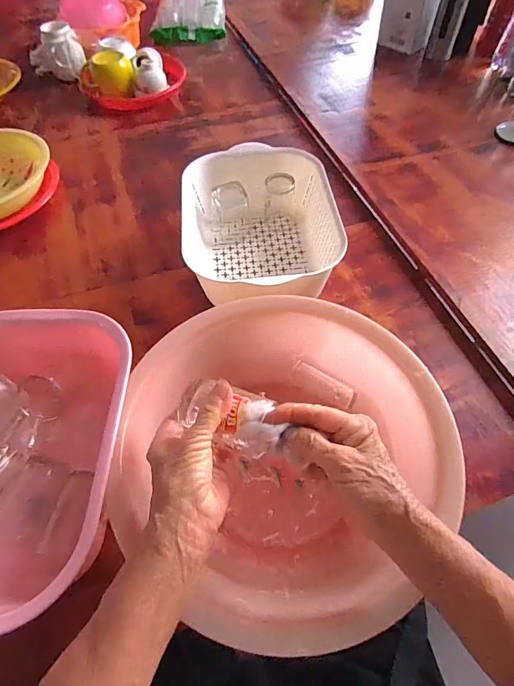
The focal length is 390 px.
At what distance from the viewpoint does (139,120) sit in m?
0.893

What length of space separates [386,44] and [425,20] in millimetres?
108

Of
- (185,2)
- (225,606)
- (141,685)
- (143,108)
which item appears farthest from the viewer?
(185,2)

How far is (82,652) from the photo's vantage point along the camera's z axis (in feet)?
0.805

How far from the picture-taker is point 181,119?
892 millimetres

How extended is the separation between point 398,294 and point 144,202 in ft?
1.626

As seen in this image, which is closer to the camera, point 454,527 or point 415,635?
point 454,527

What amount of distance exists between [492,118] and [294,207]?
1.883 feet

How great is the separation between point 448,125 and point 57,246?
0.872 m

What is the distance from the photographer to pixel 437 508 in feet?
1.132

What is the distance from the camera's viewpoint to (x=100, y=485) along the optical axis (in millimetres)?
346

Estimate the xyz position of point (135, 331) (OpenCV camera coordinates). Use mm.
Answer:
(-177, -17, 567)

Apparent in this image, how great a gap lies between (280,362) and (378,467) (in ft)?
0.770

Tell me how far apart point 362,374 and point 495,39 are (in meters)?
1.052

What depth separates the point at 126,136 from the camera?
86.1 cm

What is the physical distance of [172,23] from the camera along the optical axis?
1.094 m

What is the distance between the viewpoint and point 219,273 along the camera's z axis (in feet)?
2.059

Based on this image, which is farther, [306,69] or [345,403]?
[306,69]

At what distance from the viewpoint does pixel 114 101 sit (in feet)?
3.089

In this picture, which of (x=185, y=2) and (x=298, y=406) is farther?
(x=185, y=2)

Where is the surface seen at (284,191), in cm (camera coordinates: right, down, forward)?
(4.4, -24.8, 63.3)

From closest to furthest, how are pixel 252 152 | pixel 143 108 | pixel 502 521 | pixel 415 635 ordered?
pixel 415 635 → pixel 252 152 → pixel 143 108 → pixel 502 521

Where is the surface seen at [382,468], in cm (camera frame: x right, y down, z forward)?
(9.3, 9.3, 28.7)
